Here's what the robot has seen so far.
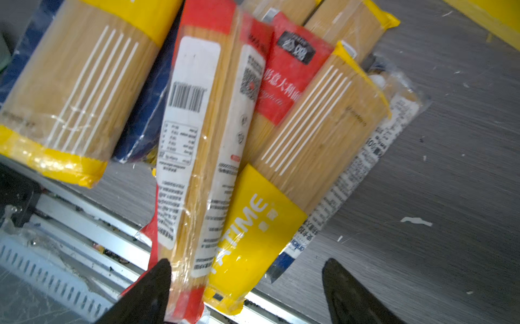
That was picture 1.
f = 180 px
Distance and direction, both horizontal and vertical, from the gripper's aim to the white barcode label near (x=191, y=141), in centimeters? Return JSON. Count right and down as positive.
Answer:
{"right_cm": -4.8, "down_cm": -3.4}
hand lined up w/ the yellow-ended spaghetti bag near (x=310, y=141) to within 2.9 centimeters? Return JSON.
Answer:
{"estimate": false}
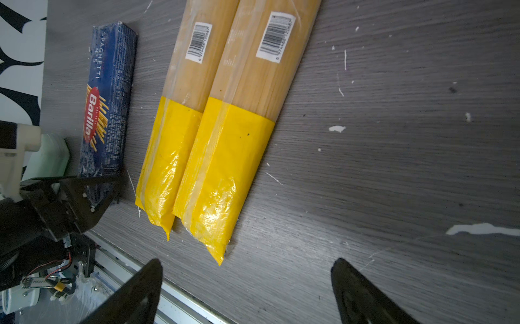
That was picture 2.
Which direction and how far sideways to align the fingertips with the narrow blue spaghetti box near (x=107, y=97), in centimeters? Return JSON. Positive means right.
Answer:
{"right_cm": -21.5}
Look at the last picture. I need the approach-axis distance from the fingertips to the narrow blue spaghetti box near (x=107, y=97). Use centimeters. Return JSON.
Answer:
{"estimate_cm": 23.5}
